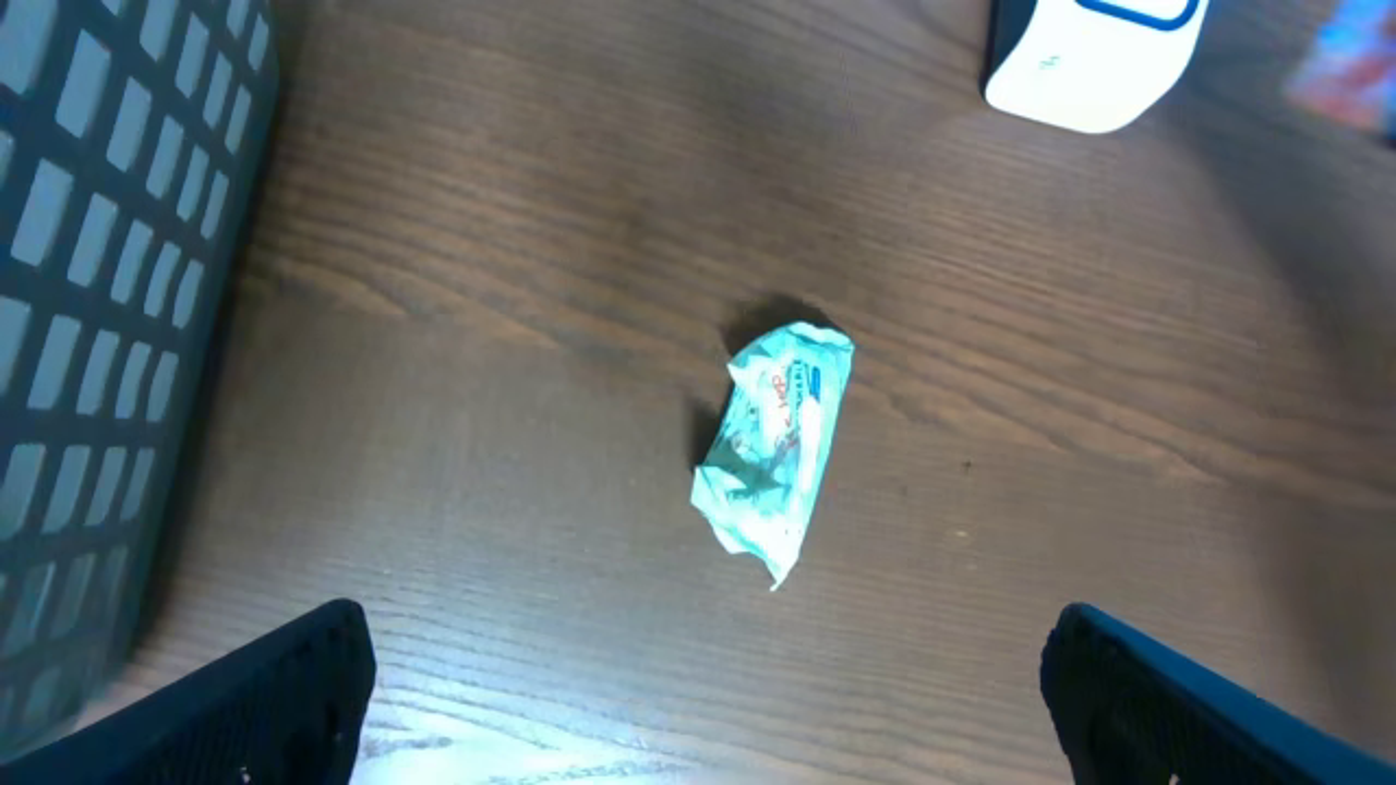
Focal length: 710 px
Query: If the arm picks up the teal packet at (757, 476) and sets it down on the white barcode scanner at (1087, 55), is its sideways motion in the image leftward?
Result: no
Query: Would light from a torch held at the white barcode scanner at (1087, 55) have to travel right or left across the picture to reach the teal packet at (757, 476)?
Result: left
